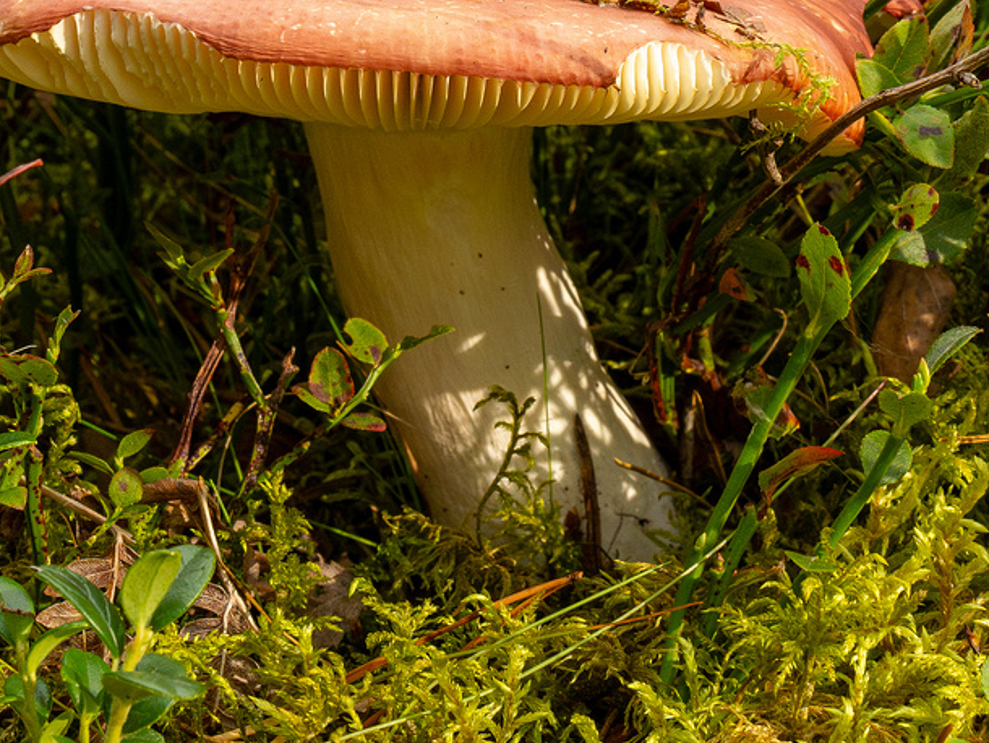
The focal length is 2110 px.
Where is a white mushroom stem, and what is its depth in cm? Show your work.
Pixel: (496, 315)
Endpoints: (368, 132), (621, 555)
Apparent size = sqrt((621 - 368)^2 + (555 - 132)^2) = 493 px
Physical size: about 5.6 cm
Depth = focal length * physical size / apparent size = 2110 * 5.6 / 493 = 24.0 cm
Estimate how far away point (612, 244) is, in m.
0.281
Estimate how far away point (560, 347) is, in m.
0.243
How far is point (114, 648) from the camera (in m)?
0.173
